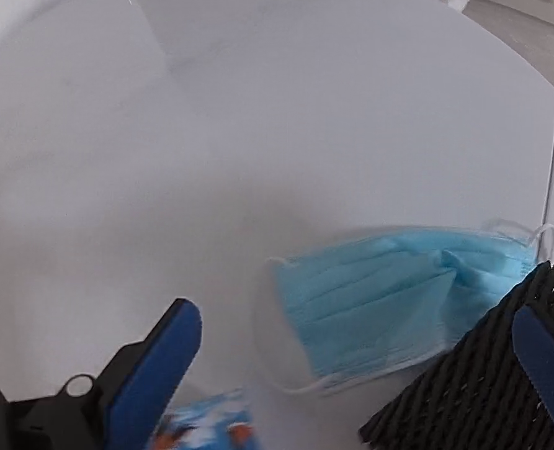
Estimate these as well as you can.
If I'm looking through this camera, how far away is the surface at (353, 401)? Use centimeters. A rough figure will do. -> The surface at (353, 401) sits about 19 centimeters away.
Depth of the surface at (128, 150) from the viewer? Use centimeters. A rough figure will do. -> 29 centimeters.
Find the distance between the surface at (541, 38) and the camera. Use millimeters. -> Approximately 1176 millimeters.
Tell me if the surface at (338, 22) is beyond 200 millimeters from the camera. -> yep
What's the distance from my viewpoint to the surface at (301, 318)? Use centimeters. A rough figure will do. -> I'd estimate 21 centimeters.
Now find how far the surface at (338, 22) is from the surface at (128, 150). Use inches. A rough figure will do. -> Just about 9 inches.
